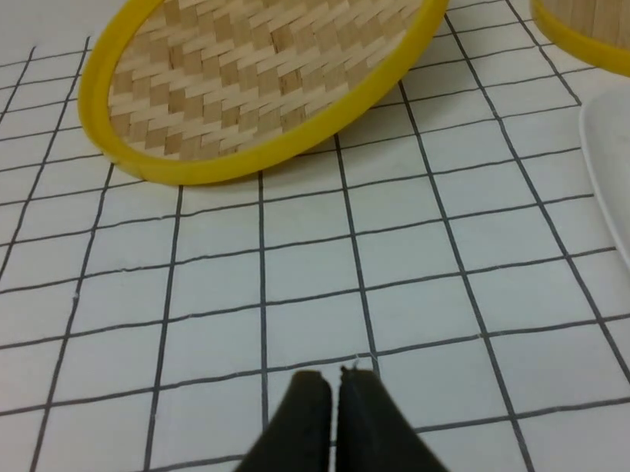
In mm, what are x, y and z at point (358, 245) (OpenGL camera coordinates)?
(21, -5, -343)

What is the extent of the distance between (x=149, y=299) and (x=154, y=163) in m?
0.095

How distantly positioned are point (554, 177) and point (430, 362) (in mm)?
139

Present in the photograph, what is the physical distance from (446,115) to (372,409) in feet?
1.130

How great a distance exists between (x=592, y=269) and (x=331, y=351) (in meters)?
0.126

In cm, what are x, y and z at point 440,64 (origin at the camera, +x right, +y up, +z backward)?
(8.4, 11.5, -46.8)

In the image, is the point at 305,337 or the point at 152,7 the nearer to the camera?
the point at 305,337

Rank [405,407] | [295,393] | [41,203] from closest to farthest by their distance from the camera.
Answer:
[295,393] < [405,407] < [41,203]

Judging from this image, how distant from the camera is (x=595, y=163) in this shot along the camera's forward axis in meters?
0.350

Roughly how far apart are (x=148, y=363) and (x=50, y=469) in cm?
5.7

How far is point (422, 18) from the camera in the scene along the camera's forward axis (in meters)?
0.380

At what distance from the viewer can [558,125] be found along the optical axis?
40.1 cm

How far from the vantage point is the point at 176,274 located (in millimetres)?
341

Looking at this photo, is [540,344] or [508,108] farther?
[508,108]

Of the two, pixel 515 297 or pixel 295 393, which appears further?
pixel 515 297

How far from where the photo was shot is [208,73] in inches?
17.39

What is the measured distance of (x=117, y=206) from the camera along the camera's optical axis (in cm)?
38.7

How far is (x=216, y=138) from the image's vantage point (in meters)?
0.407

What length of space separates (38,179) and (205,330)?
6.85 inches

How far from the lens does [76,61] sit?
0.526 m

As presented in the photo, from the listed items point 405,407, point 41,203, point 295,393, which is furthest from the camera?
point 41,203

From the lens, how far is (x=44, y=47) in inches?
21.55

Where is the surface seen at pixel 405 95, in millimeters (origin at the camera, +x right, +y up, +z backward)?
(57, 89, -443)
